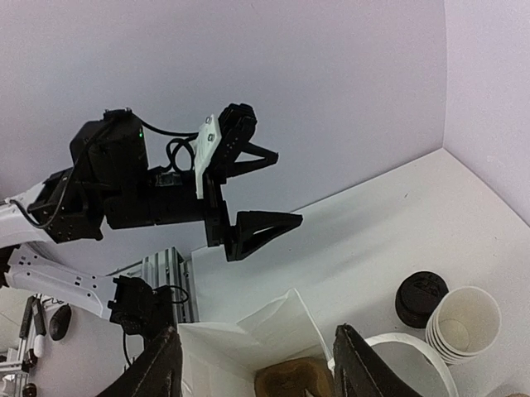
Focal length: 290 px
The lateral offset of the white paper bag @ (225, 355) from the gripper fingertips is 3.8 cm left.
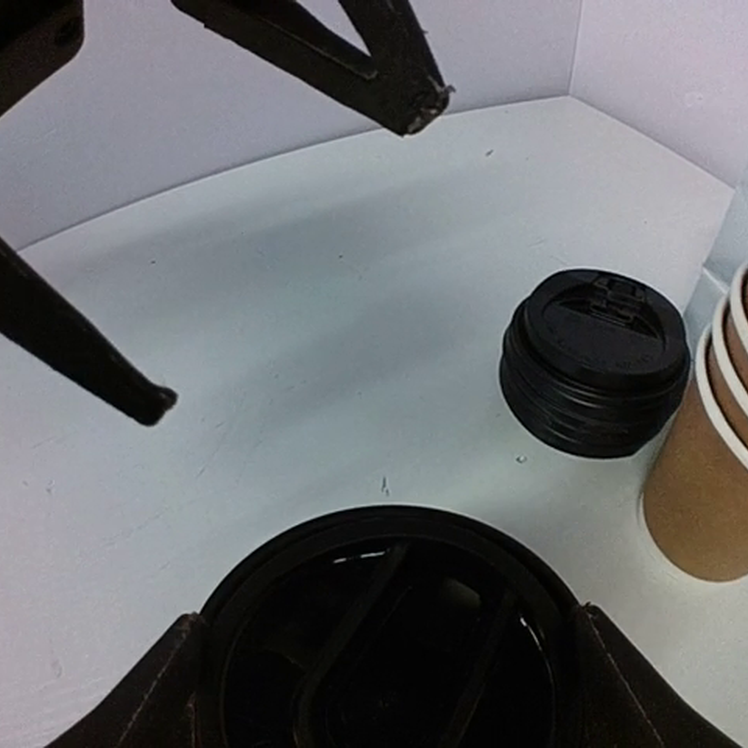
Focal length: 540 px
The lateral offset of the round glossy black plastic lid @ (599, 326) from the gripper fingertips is 9.7 cm right.
